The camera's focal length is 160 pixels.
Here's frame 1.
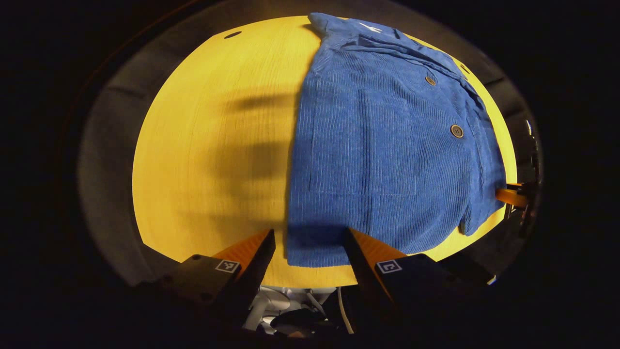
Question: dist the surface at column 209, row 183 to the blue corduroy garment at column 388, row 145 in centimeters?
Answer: 21.5 cm

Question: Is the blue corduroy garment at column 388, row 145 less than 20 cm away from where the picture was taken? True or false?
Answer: true

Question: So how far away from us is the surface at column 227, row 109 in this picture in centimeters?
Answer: 16.7 cm

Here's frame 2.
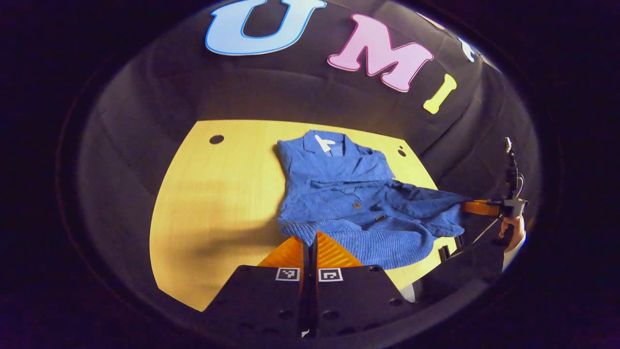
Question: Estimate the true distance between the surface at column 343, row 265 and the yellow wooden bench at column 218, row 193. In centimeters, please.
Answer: 40.1 cm

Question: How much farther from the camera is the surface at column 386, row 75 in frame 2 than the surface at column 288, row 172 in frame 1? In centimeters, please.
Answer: 21.6 cm

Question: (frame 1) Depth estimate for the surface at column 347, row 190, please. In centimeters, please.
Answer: 15.0 cm

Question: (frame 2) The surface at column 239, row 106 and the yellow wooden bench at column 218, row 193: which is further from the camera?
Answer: the surface at column 239, row 106

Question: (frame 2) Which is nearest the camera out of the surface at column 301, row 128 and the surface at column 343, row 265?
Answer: the surface at column 343, row 265

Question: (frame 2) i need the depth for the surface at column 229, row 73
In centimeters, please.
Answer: 31.5 cm

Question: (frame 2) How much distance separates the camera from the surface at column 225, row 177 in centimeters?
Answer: 41.7 cm

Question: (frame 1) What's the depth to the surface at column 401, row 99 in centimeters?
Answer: 15.2 cm

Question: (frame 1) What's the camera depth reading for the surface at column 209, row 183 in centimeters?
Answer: 16.3 cm

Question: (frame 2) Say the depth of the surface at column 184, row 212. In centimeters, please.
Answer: 31.0 cm

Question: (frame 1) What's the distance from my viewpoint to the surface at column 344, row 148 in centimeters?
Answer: 15.3 cm

